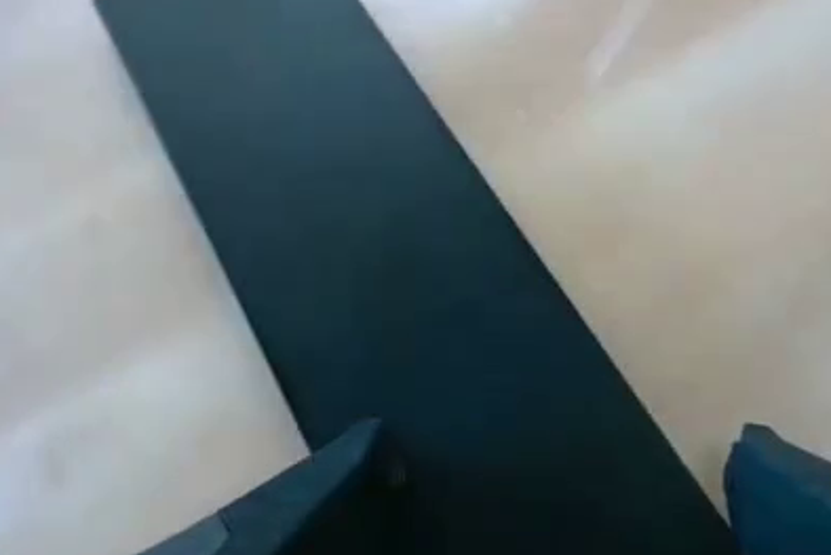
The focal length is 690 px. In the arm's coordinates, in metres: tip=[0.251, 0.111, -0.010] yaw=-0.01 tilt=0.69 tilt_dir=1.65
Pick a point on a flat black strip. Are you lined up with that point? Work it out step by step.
Flat black strip: pixel (378, 233)
Where the gripper would land, going straight down: (551, 462)
Offset right in the picture ≈ -0.029 m
Offset up in the picture ≈ 0.041 m
Picture right, in the arm's axes = (cos(yaw), sin(yaw)) = (cos(-0.01), sin(-0.01)) = (1.000, -0.010)
Picture up, in the arm's axes = (-sin(yaw), cos(yaw)) = (0.010, 1.000)
Move = offset right × picture right + offset up × picture up = -0.029 × (1.000, -0.010) + 0.041 × (0.010, 1.000) = (-0.029, 0.041) m
New position = tip + move = (0.251, 0.111) + (-0.029, 0.041) = (0.222, 0.152) m
Length of the move = √((-0.029)² + 0.041²) = 0.050 m
Lined up (within 0.02 m)? 0.050 ≥ 0.02, so no
